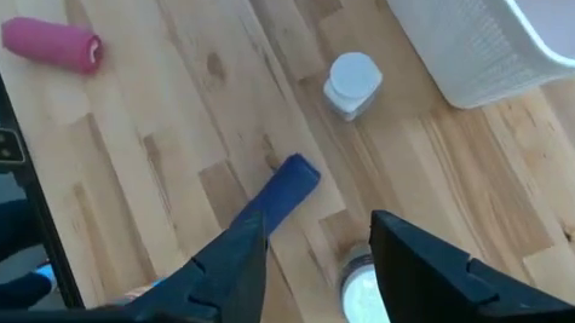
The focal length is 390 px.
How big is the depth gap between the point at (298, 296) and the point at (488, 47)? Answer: 16.5 cm
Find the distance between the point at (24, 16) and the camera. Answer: 48.1 cm
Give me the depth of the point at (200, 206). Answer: 43.0 cm
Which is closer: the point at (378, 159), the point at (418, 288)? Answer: The point at (418, 288)
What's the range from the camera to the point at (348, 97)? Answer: 33.6 cm
